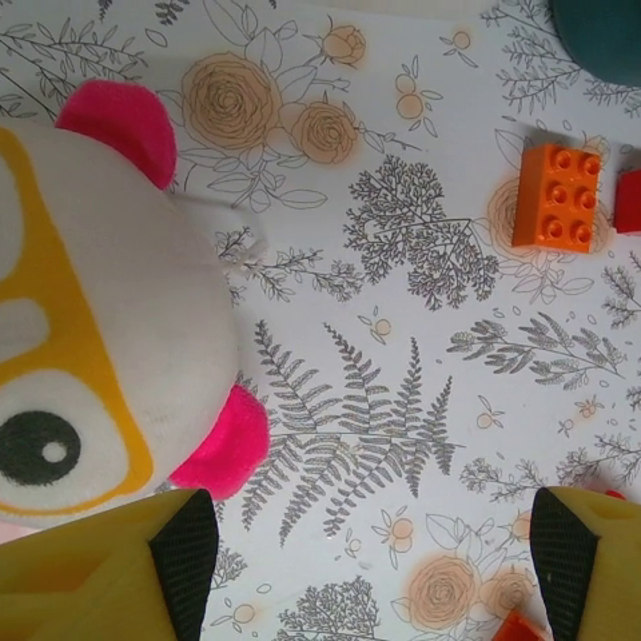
**Question:** Cutting the photo along a vertical line between the doll @ (x=52, y=334) and the loose orange brick @ (x=556, y=198), which half, right or left, would the loose orange brick @ (x=556, y=198) end up in? Format: JSON
**Answer:** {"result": "right"}

**Question:** Suppose the loose orange brick @ (x=556, y=198) stays put and the doll @ (x=52, y=334) is blown away from it. Would the doll @ (x=52, y=334) drift to the right in the photo? Format: JSON
**Answer:** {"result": "no"}

